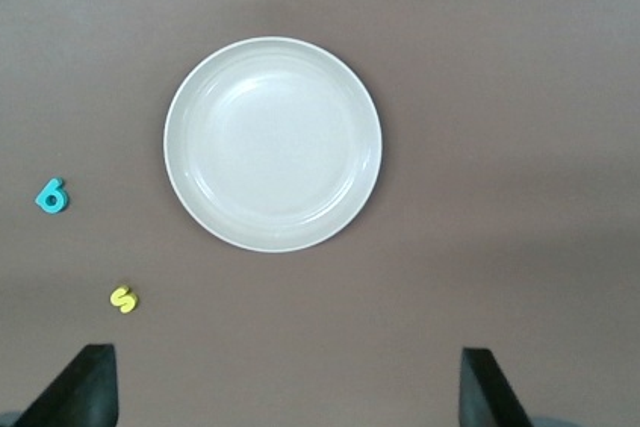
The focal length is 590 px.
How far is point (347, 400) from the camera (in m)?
0.598
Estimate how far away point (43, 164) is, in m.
0.564
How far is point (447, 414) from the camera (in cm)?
59.9
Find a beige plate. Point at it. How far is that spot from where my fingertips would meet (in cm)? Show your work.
Where the fingertips would meet: at (293, 361), depth ≈ 16.4 cm
Beige plate: at (271, 143), depth ≈ 55.2 cm
Ahead = object depth − fingertip depth = 55.2 − 16.4 = 38.8 cm
Right of the fingertips ≈ -4.6 cm
Down from the fingertips ≈ -6.4 cm
Total distance = √(ahead² + right² + down²) = √(38.8² + (-4.6)² + (-6.4)²) = 39.6 cm
